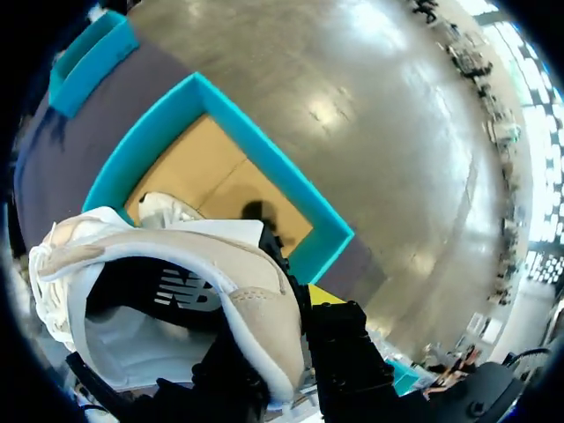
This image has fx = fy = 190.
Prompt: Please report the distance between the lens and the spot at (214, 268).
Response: The camera is 7.0 cm from the spot at (214, 268).

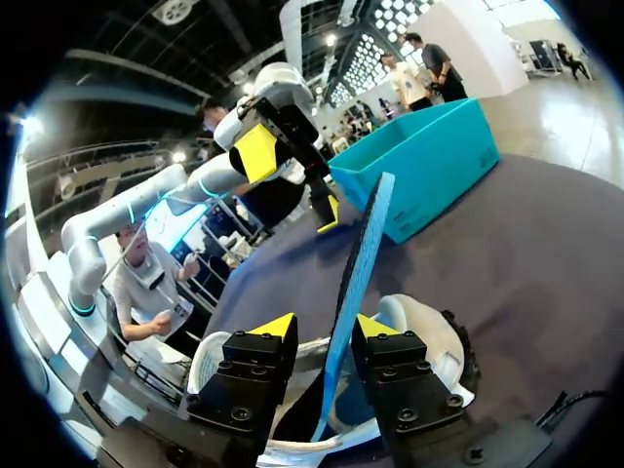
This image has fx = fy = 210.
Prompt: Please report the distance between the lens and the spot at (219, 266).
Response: The camera is 331.7 cm from the spot at (219, 266).

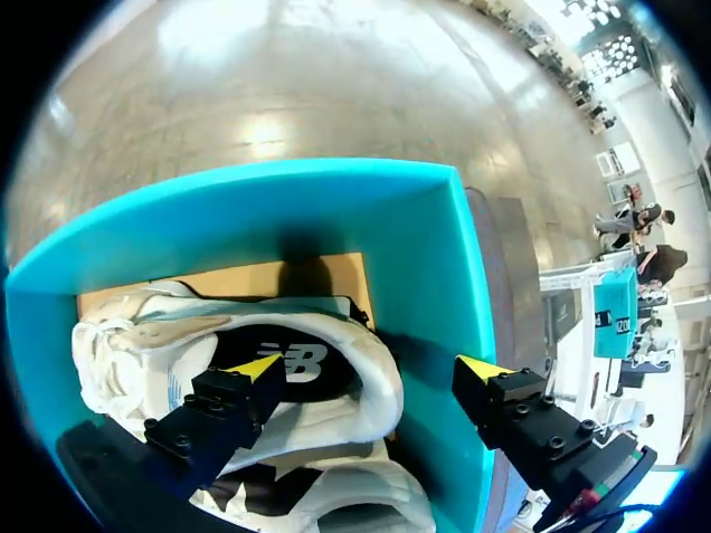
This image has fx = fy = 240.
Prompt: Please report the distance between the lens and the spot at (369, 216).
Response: The camera is 12.9 cm from the spot at (369, 216).

